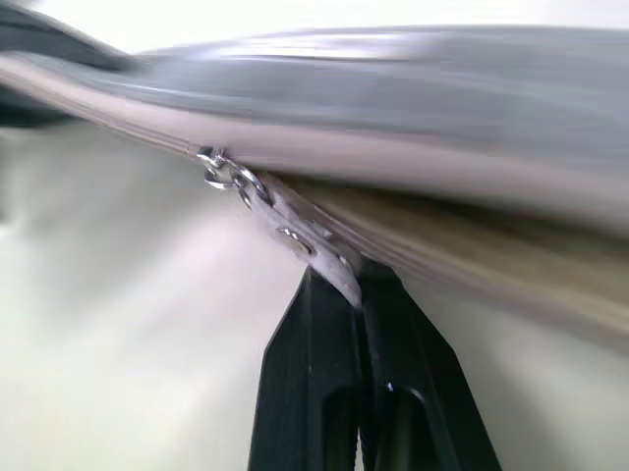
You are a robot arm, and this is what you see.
> Checking: how far is the surface at x=526, y=410 from the surface at x=271, y=392? In centimeters, please. A rough figure will do. Answer in JSON.
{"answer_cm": 5}
> Distance from camera to the surface at x=166, y=247: does it exceed 5 cm? Answer in JSON.
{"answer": true}
> The surface at x=431, y=343 from the surface at x=572, y=452, distance? In centimeters, please. A rough figure will do. Answer in JSON.
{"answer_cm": 3}
